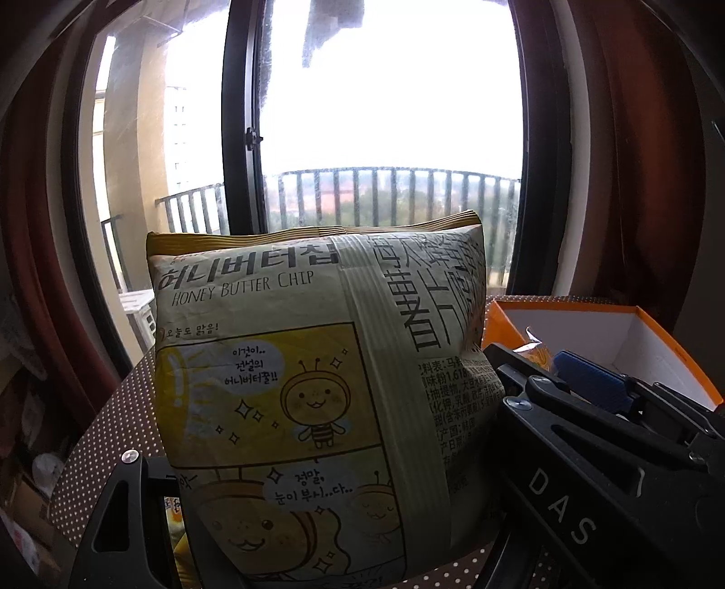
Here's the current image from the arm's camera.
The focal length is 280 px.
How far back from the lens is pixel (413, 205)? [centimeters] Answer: 74 cm
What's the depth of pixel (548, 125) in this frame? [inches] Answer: 18 in
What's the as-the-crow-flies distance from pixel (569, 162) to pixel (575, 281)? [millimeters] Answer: 299 mm
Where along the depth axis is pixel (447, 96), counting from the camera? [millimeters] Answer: 571 mm
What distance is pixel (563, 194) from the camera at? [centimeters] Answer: 53 cm
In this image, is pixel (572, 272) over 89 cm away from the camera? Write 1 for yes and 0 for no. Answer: 0
